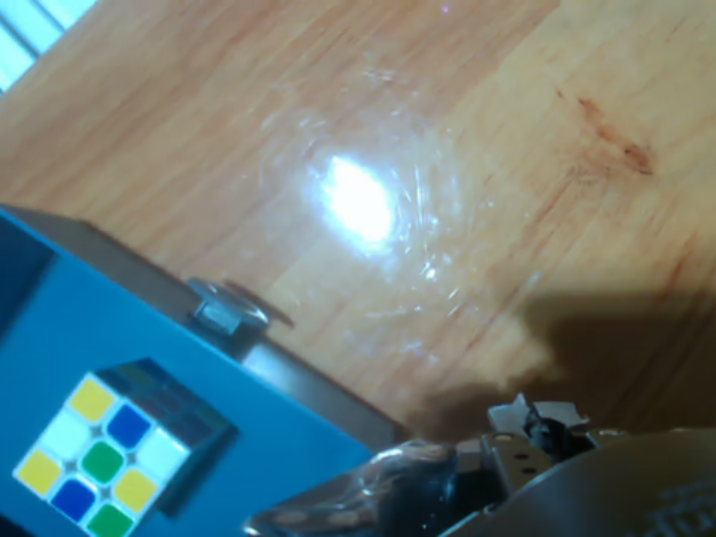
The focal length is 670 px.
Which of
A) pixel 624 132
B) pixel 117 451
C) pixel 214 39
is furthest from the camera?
pixel 214 39

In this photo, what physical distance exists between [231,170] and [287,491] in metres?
0.165

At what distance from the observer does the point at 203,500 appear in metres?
0.350

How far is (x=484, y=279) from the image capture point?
33.7 centimetres

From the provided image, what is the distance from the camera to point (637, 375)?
32.9cm

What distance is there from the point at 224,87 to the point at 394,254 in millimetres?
120

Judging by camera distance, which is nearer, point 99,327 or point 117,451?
point 117,451

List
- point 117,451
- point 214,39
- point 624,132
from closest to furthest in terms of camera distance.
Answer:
point 117,451, point 624,132, point 214,39

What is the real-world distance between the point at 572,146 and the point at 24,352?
11.60 inches

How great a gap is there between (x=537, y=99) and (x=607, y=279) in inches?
3.82

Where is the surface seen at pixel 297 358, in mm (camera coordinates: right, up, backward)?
(-31, -46, -347)

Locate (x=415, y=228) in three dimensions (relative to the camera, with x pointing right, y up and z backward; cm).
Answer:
(2.9, 2.0, -34.0)

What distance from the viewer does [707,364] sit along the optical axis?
32.5 cm

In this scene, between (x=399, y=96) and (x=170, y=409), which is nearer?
(x=170, y=409)

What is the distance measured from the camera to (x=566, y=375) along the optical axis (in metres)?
0.333

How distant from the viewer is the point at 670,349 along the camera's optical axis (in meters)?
0.327

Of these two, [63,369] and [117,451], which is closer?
[117,451]

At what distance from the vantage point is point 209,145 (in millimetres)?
350

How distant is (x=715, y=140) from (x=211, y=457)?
0.298 m

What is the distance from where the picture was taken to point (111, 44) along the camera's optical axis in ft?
1.165

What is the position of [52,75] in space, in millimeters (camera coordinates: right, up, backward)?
(-154, 98, -358)

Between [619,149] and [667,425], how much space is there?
14.0cm

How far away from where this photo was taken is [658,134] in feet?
1.070
